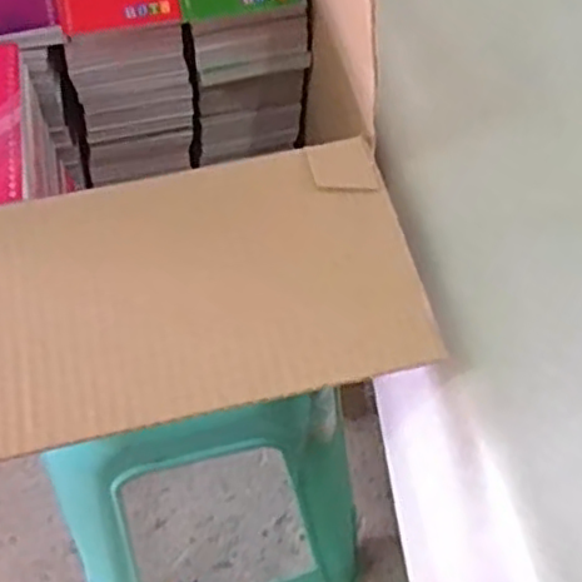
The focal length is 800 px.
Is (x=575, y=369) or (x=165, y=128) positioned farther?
(x=165, y=128)

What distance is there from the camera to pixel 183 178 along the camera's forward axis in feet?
1.401

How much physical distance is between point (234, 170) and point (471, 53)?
202mm

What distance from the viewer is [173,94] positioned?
0.576m

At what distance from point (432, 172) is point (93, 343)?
225 millimetres

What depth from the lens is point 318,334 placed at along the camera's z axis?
15.15 inches

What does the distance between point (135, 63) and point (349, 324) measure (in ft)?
0.887

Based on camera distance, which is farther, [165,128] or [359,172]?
[165,128]

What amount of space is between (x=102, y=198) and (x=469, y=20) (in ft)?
0.942

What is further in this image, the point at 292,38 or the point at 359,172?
the point at 292,38

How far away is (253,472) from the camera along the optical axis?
1190mm

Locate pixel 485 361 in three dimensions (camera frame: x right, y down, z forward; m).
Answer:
(0.098, 0.035, 0.407)

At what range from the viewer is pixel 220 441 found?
0.701 m

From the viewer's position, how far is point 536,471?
37.7 centimetres

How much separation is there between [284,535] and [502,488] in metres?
0.821

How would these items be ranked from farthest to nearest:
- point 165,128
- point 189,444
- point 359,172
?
1. point 189,444
2. point 165,128
3. point 359,172

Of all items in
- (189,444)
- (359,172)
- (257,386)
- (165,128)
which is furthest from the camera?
(189,444)

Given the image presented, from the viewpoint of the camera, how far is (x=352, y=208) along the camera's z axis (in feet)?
1.378

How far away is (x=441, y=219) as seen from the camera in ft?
1.505

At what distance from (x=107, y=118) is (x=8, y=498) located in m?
0.774

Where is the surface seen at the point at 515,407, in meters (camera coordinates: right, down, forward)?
(0.110, 0.057, 0.393)

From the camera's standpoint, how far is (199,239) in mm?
411

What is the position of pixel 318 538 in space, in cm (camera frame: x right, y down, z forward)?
(3.0, 26.9, 87.4)
